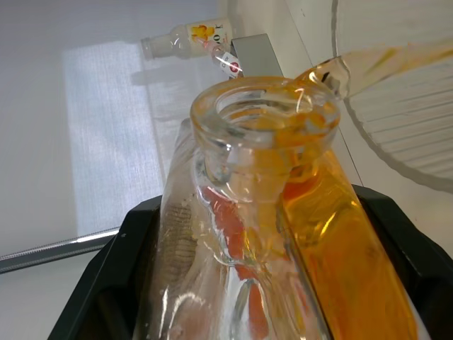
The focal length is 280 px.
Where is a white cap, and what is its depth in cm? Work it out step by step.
Position in the image: (158, 46)
Opposite edges: (143, 49), (172, 44)
Span in pixels = √((172 − 143)² + (49 − 44)²) = 29 px
Real span ≈ 5.8 cm
Depth = focal length × real span / span in pixels = 280 × 5.8 / 29 = 56.0 cm
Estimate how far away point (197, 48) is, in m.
0.525
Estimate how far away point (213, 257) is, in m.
0.068
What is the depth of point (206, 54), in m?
0.542
